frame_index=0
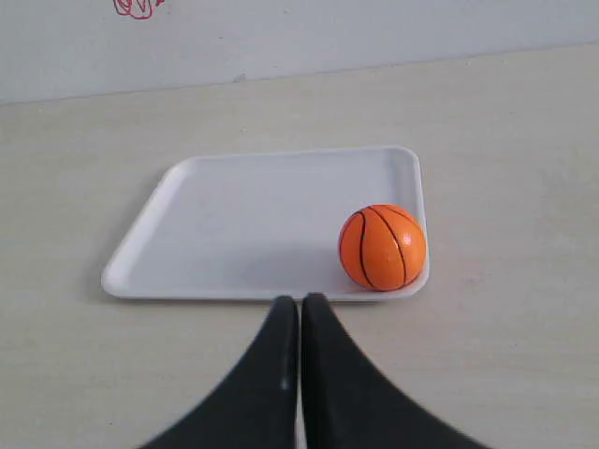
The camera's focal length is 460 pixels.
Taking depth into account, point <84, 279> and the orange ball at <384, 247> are 264 mm apart.
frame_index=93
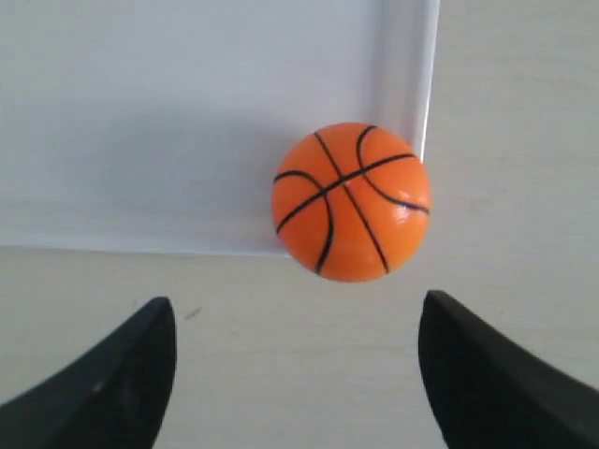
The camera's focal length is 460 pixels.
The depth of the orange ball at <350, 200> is 149 mm.
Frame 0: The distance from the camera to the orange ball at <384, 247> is 298 mm.
